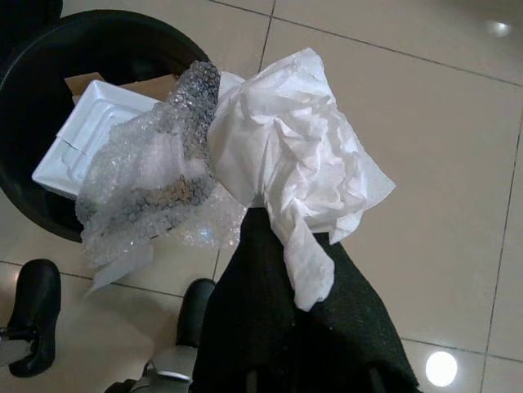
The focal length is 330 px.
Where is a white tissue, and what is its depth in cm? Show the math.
Position in the image: (289, 155)
Edges: (243, 204), (356, 138)
Span in the image = √((356 - 243)² + (204 - 138)²) = 131 px
Physical span ≈ 3.7 cm
Distance = focal length · physical span / span in the image = 330 · 3.7 / 131 = 9.3 cm
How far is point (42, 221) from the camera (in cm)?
32.0
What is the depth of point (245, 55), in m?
0.61
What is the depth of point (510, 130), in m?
0.66
